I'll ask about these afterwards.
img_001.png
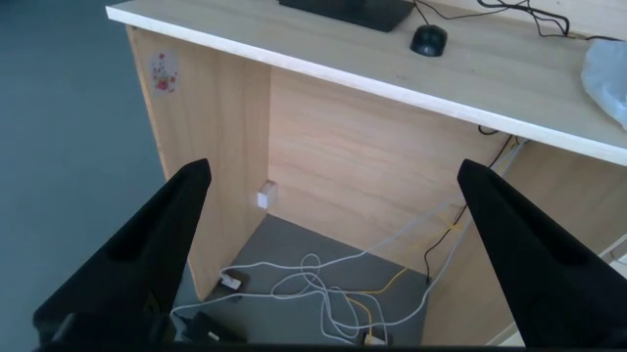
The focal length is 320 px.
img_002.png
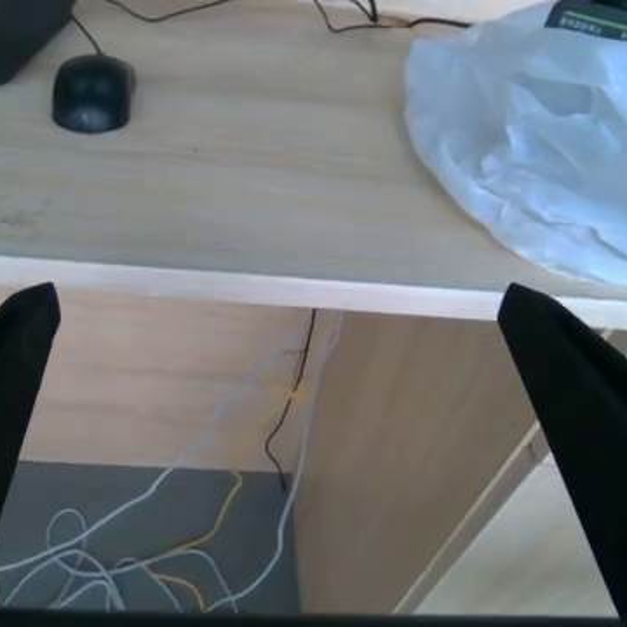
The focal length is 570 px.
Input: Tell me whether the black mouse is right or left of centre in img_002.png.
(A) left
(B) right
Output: (A) left
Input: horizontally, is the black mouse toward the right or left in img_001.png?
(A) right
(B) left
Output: (A) right
